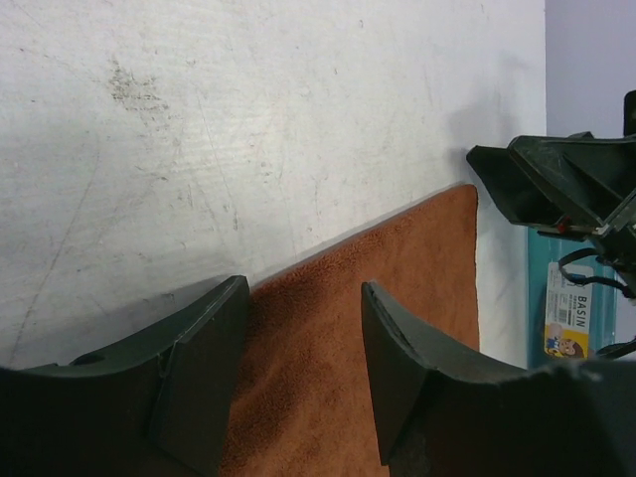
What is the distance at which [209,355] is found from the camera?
0.10 m

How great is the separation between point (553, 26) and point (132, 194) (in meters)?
0.71

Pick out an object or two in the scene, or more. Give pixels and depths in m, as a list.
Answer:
- brown cloth (328, 358): 0.195 m
- teal bin (571, 298): 0.473 m

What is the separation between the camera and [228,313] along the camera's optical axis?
12.1cm

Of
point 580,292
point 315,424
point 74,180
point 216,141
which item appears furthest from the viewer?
point 580,292

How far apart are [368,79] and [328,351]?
0.494ft

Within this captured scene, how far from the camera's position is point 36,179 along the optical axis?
0.10 m

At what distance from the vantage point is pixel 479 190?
1.201 feet

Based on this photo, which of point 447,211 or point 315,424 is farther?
point 447,211

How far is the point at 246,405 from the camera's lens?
0.514 ft

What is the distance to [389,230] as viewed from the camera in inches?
9.26

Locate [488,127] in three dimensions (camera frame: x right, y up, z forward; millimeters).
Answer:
(170, 113, 382)

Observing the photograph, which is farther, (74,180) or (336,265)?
(336,265)

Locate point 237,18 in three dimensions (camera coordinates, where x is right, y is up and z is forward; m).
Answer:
(-0.031, 0.087, 0.151)

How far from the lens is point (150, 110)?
126 mm

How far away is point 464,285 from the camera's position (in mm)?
332

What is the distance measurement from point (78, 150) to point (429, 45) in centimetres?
25.3

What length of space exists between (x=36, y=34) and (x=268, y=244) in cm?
10.2
